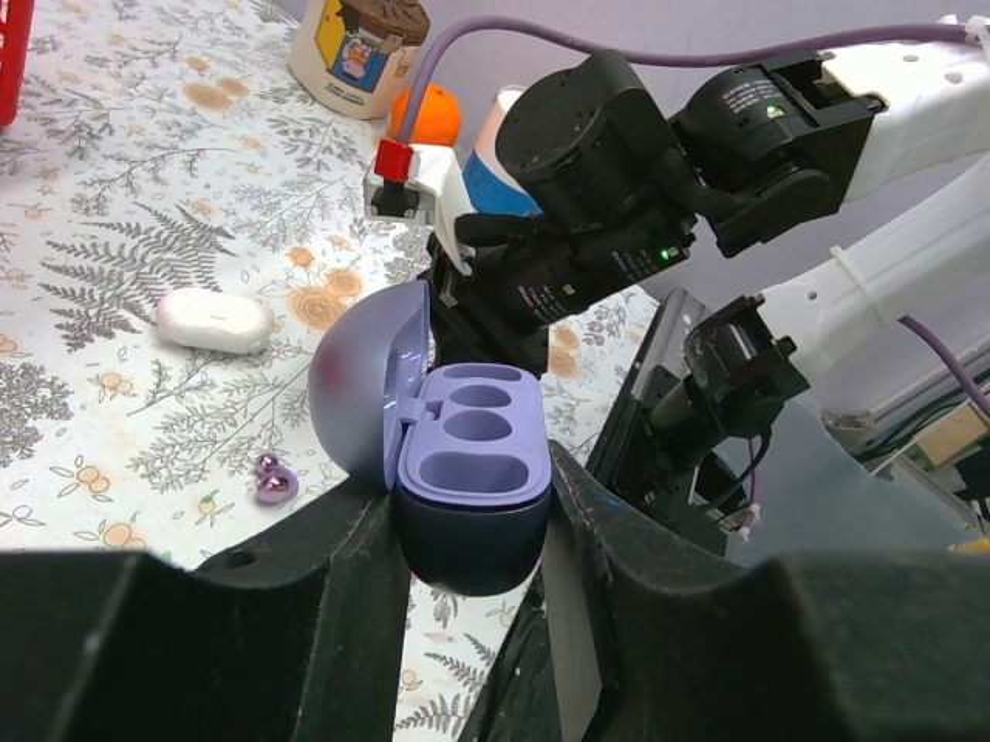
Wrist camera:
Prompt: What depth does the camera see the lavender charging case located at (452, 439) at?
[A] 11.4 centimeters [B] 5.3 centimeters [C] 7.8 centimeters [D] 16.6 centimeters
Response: A

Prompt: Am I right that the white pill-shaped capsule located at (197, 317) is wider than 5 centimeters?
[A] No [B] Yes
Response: A

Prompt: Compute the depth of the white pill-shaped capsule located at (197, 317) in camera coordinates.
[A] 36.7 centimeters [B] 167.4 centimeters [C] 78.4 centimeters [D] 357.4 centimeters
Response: A

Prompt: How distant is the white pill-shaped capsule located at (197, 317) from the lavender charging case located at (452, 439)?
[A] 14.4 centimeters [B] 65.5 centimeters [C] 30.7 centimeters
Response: C

